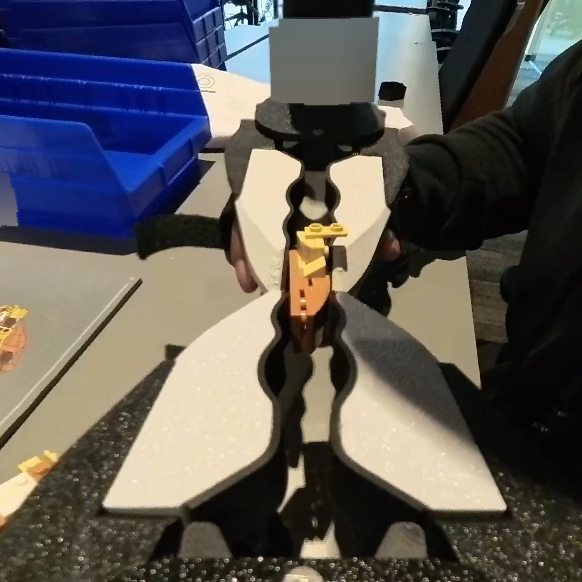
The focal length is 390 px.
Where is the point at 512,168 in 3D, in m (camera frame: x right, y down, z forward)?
(0.206, -0.111, 0.363)

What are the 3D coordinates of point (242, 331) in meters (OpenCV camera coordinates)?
(-0.013, 0.011, 0.105)

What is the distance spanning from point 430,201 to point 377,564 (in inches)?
12.95

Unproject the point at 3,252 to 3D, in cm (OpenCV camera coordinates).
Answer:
(-25.2, -3.1, 35.7)

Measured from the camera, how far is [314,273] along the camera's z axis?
0.460 ft

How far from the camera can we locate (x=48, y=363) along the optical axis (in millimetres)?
255

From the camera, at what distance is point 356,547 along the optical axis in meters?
0.17

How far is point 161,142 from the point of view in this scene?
51.1 cm

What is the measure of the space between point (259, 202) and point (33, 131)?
23.6 cm

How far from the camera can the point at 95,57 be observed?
18.70 inches

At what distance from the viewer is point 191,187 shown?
46.1cm

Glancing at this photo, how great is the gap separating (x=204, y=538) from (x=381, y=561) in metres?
0.03

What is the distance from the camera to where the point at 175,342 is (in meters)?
0.27

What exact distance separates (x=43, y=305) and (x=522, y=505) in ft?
1.08

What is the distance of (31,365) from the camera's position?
0.828 feet

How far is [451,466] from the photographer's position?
0.07 m
